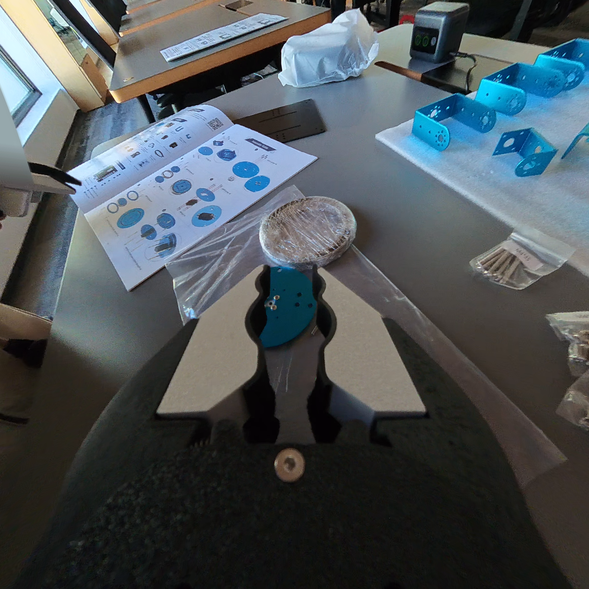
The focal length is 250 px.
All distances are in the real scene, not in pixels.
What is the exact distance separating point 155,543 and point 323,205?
0.264 metres

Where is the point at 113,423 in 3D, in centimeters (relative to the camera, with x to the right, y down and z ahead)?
(-4.4, 3.2, 6.1)

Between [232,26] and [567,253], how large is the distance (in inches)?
52.38

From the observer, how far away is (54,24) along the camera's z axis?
3170 millimetres

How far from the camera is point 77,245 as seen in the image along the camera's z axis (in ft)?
1.094

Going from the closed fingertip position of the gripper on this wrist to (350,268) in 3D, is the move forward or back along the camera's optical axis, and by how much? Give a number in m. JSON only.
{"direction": "forward", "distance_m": 0.071}

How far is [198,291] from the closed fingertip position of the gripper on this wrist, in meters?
0.132

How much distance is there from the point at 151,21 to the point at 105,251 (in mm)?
2241

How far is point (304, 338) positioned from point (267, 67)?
1143mm

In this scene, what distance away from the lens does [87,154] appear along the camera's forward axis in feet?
8.617

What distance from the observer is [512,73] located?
1.028ft

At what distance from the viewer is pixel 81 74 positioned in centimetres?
323.7

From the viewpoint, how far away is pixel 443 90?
0.367 metres

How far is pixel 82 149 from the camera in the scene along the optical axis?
2743 millimetres

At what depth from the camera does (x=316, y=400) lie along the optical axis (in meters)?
0.168

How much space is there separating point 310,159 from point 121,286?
282mm

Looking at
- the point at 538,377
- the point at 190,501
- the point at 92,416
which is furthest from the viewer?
the point at 92,416

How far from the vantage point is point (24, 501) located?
170 mm

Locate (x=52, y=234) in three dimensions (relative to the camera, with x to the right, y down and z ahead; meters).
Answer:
(-1.824, -0.455, 1.865)

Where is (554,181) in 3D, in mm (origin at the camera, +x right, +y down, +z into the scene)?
(238, -104, 227)

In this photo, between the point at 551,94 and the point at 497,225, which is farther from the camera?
the point at 551,94

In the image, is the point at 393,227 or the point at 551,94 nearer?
the point at 393,227

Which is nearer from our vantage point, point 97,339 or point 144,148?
point 97,339

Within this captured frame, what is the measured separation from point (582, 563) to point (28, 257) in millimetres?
2642

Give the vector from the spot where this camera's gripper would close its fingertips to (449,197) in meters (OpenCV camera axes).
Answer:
(0.155, -0.082, 0.094)

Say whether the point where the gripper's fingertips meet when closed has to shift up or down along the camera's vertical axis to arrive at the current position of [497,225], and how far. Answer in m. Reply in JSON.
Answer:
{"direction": "up", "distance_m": 0.045}

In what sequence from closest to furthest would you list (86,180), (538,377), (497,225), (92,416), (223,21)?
(538,377) → (92,416) → (497,225) → (86,180) → (223,21)
